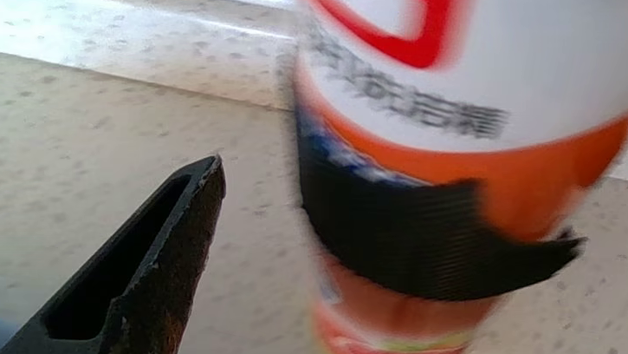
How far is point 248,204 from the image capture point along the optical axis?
21.9 centimetres

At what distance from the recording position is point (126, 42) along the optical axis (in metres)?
0.24

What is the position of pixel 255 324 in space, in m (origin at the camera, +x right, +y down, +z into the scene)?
(-0.020, 0.050, 0.193)

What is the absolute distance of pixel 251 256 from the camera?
20.7 cm

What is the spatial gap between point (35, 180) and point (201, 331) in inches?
3.49

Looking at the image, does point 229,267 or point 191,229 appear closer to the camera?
point 191,229

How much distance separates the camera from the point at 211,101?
9.81 inches

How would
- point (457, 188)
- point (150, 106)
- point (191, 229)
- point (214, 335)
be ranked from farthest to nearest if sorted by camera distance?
point (150, 106) → point (214, 335) → point (191, 229) → point (457, 188)

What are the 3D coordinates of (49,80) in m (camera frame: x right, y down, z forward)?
(-0.110, -0.040, 0.254)

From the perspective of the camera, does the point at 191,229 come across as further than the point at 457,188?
Yes

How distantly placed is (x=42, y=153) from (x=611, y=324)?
0.736 ft

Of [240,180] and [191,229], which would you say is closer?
[191,229]

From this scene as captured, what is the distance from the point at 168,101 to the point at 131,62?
0.88 inches

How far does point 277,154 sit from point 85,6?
94mm

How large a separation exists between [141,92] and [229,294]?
0.10 meters

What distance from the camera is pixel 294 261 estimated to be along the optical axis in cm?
20.5

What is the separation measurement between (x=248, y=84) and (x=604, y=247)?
15.9 centimetres

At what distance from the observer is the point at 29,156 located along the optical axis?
23.1 centimetres

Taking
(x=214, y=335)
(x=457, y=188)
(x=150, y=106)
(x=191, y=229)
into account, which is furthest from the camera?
(x=150, y=106)

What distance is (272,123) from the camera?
0.24m

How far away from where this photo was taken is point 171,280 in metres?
0.10

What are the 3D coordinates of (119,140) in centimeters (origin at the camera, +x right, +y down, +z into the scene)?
(-7.7, -1.4, 23.6)

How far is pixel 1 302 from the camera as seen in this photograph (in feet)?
0.65
